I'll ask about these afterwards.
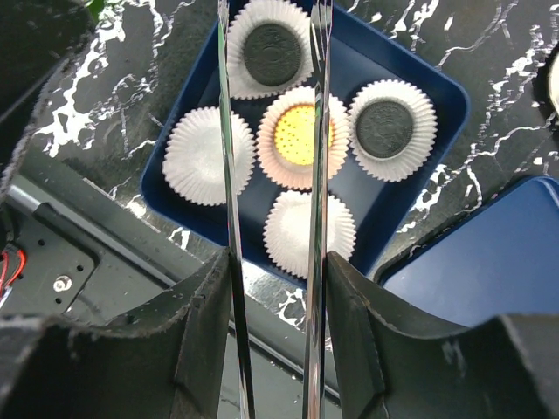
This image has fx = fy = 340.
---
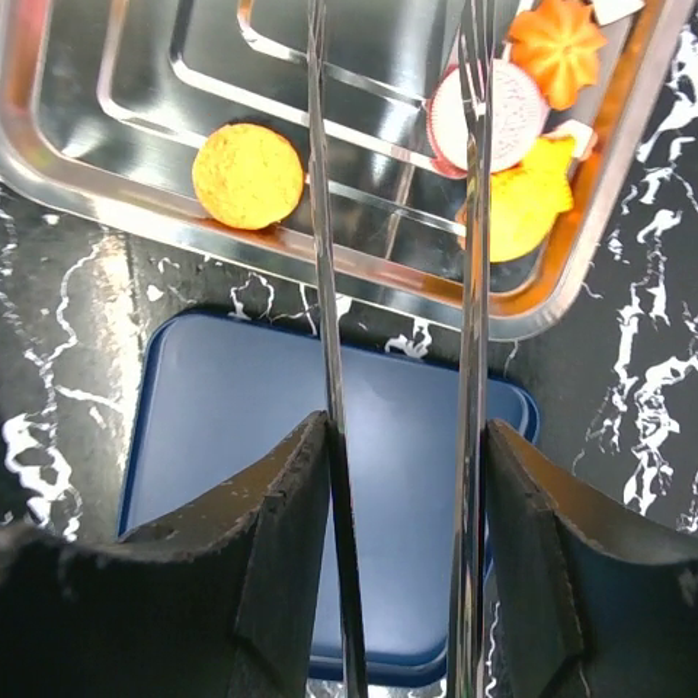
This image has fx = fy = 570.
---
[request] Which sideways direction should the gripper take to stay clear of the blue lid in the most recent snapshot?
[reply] right
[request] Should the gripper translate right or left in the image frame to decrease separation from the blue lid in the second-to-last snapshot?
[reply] right
